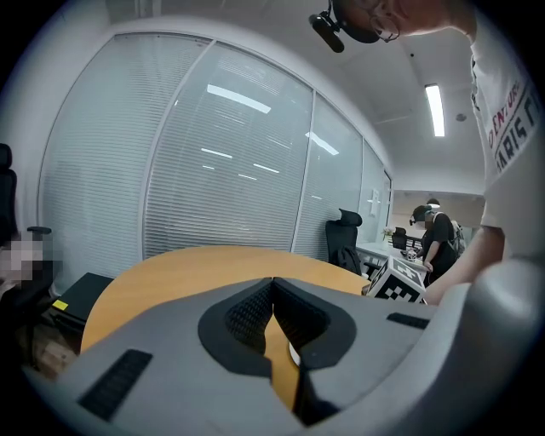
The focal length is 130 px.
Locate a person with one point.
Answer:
(438, 239)

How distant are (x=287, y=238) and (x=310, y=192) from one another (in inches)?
17.62

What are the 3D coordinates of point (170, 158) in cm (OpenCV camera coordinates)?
(-57.9, -33.0, 58.7)

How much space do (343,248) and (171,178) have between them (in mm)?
1407

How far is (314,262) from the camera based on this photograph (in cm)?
73.2

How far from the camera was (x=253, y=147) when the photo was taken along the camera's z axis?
2.654ft

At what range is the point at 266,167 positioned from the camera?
2.851 feet

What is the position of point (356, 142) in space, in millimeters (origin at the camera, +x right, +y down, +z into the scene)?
(1147, -1005, 1424)

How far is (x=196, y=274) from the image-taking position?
0.395 m

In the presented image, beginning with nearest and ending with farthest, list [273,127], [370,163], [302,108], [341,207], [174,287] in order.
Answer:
[174,287] < [273,127] < [302,108] < [341,207] < [370,163]

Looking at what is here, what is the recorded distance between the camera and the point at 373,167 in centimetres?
174.8

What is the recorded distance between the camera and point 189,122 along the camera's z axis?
1.953ft

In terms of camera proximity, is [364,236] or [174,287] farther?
[364,236]

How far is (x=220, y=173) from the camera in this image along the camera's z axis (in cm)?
73.4

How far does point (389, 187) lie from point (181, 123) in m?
3.867

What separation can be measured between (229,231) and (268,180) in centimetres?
44.2

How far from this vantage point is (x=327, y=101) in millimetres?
1095

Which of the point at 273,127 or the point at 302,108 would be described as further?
the point at 302,108
